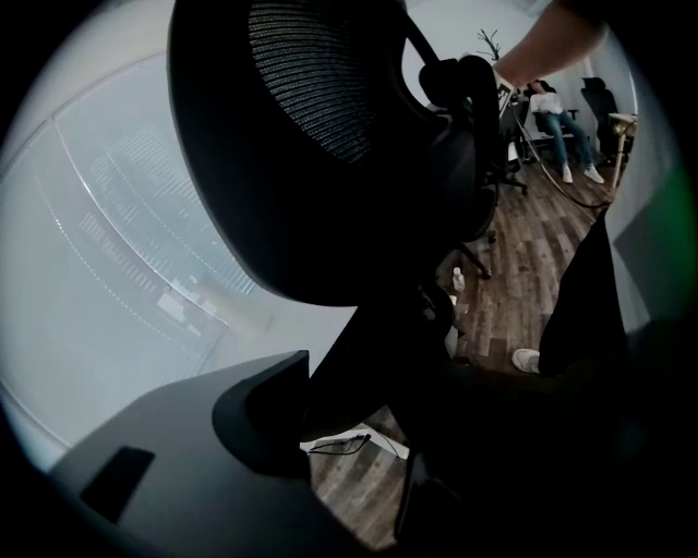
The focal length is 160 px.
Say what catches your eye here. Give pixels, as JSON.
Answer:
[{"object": "wood floor", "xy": [525, 262]}, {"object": "cable", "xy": [338, 445]}, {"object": "seated person", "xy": [550, 110]}]

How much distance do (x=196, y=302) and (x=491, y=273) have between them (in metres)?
1.690

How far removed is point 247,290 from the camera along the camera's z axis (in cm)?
64.5

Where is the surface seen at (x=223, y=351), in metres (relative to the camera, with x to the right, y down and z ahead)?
(-0.495, 0.296, 0.523)

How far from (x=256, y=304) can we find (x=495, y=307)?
130.5 centimetres

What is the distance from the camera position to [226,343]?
53.3cm

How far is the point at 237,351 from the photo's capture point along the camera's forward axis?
493 mm

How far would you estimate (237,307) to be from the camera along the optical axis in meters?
0.529

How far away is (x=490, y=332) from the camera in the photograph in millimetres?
776

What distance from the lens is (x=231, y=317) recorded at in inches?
20.45

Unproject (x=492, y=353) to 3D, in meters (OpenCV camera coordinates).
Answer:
(0.814, 0.437, 0.705)

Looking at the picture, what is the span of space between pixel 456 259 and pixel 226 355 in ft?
5.191

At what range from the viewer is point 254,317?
0.535 meters

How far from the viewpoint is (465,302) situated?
0.976 m
